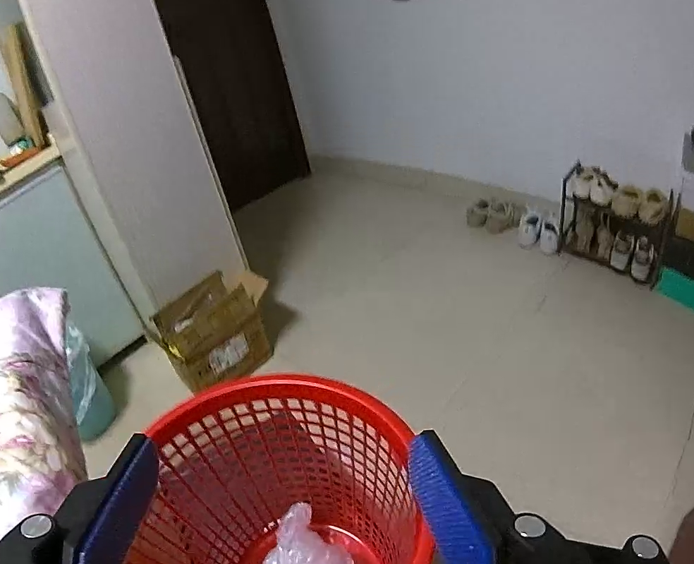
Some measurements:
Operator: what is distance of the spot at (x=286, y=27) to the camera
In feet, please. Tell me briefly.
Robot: 6.6ft from the camera.
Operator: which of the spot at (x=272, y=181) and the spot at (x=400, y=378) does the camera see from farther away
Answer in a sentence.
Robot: The spot at (x=272, y=181) is the more distant one.
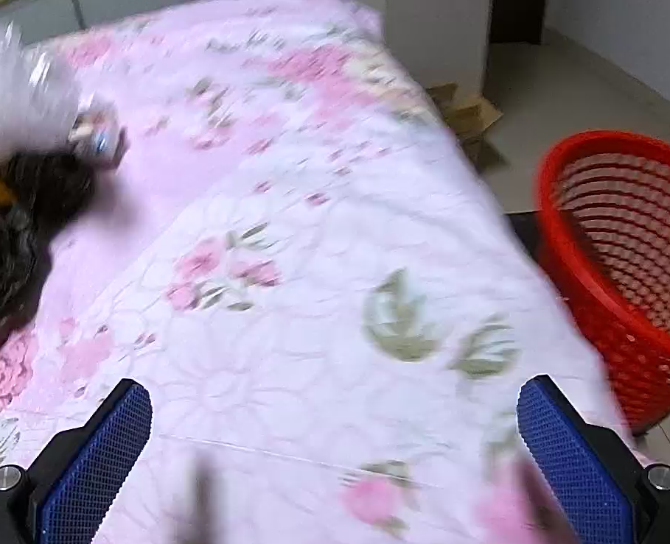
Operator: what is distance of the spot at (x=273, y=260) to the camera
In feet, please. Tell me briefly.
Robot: 0.6ft from the camera.
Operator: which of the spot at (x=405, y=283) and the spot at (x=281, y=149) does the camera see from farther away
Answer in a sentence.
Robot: The spot at (x=281, y=149) is the more distant one.
